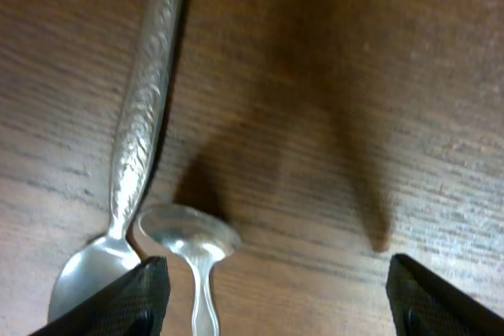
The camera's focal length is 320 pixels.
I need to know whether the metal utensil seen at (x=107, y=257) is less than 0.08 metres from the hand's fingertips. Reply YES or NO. YES
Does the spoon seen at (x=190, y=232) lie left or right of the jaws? left
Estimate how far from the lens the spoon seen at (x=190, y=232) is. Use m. 0.10 metres
